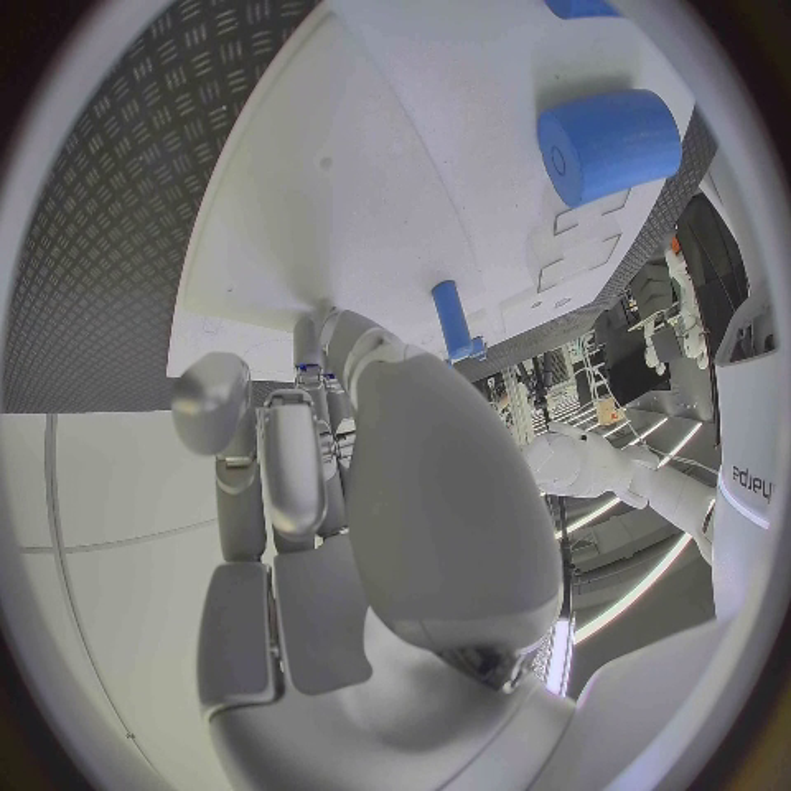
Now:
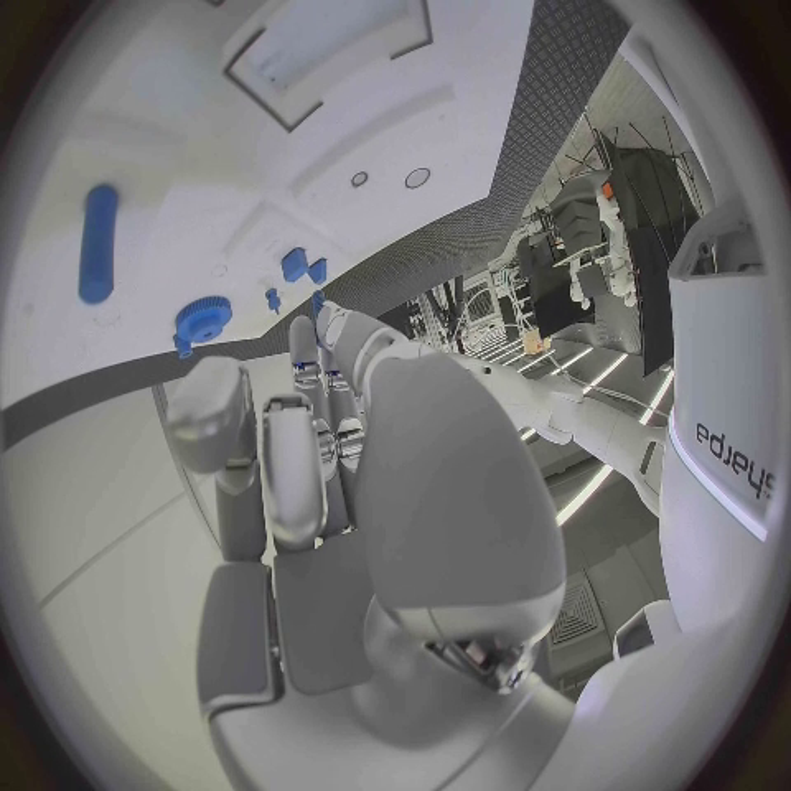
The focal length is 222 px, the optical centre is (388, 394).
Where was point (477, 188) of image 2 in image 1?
[587, 296]
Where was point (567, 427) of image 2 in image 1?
[644, 492]
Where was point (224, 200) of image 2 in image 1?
[469, 299]
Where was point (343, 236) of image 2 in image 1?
[503, 327]
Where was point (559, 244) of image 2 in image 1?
[633, 307]
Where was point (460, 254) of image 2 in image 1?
[559, 334]
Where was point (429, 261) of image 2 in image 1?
[537, 340]
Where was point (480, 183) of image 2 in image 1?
[590, 294]
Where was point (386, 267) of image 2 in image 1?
[508, 345]
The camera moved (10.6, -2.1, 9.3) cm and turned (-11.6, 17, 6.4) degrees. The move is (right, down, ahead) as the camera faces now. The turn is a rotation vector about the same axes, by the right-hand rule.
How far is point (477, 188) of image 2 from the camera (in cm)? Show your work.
Same point in image 1: (587, 296)
Lens distortion: too large to triangulate
Estimated depth ~ 19.0 cm
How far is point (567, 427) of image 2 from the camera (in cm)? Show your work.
Same point in image 1: (644, 492)
Lens distortion: too large to triangulate
Estimated depth ~ 36.9 cm
